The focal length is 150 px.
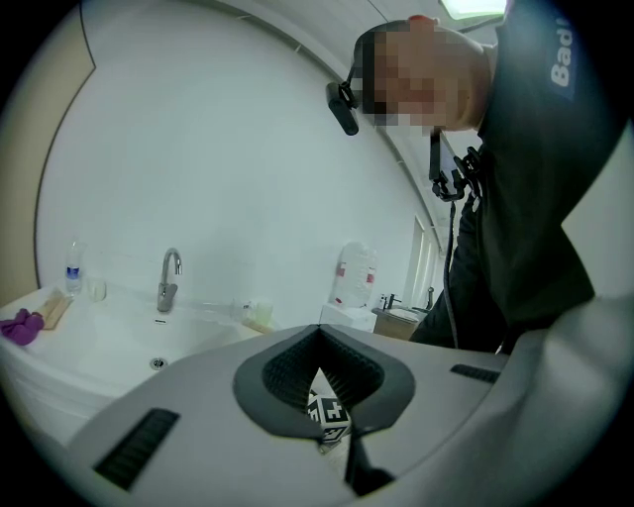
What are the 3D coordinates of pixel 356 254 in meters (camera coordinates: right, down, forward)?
(0.295, -0.002, 1.103)

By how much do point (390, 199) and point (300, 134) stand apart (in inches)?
46.74

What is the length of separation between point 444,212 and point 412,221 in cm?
114.6

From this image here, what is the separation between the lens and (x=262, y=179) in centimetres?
67.5

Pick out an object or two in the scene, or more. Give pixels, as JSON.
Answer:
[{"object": "faucet", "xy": [167, 295]}]

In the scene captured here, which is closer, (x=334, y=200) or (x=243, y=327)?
(x=243, y=327)

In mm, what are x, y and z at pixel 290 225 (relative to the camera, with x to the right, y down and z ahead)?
(-146, -167, 816)

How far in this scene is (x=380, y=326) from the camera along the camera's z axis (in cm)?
150.2

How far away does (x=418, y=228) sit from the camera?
2.220m

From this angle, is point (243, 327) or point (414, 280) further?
point (414, 280)

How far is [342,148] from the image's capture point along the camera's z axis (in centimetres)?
100.7

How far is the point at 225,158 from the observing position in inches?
21.40

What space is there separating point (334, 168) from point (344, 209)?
0.995ft

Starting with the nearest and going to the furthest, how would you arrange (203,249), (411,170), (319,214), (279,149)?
(203,249) < (279,149) < (319,214) < (411,170)

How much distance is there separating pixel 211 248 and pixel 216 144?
0.471 m

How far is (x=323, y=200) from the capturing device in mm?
942

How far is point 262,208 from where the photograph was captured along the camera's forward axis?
2.289 ft

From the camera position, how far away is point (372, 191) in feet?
4.216
